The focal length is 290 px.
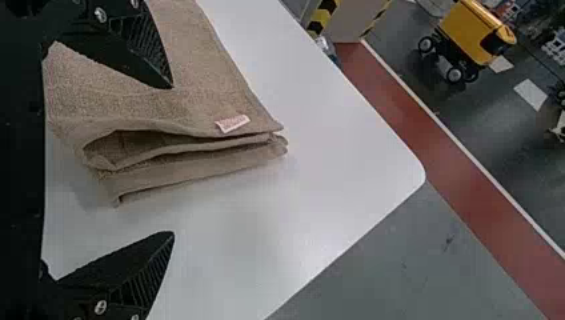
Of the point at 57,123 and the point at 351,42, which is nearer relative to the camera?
the point at 57,123

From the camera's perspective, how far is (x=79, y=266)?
171 mm

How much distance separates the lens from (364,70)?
2.584 meters

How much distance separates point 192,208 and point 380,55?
3134mm

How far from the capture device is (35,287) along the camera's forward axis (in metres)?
0.096

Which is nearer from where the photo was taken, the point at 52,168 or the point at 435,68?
the point at 52,168

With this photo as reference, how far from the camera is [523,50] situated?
7.454 m

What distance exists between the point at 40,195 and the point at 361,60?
2.859 metres

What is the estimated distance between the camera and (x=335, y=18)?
90.91 inches

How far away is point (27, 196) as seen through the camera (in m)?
0.096

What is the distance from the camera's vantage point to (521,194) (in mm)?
2509

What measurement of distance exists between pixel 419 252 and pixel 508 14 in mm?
10159

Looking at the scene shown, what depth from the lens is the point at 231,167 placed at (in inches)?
10.36

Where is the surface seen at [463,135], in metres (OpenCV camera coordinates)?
(1.651, -0.220, 2.692)

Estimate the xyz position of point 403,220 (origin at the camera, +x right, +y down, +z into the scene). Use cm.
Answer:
(65.9, 35.1, 163.5)

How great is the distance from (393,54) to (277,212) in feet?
11.090

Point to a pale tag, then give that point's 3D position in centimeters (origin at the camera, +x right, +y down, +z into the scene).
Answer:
(231, 123), at (-5.6, -3.6, 29.0)

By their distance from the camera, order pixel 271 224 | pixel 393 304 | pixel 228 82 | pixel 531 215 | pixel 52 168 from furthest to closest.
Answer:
pixel 531 215
pixel 393 304
pixel 228 82
pixel 271 224
pixel 52 168
